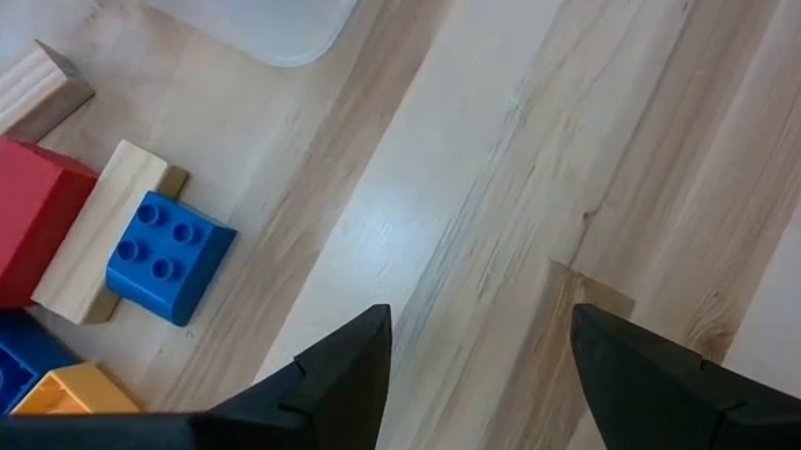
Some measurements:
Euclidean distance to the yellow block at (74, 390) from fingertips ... 166 mm
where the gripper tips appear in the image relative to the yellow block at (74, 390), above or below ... above
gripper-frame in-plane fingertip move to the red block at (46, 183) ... left: 161 mm, up: 22 mm
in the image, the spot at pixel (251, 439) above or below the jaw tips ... below
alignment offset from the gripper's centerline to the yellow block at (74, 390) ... left: 152 mm, down: 54 mm
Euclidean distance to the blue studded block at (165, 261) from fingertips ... 136 mm
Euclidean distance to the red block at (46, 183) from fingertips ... 177 mm
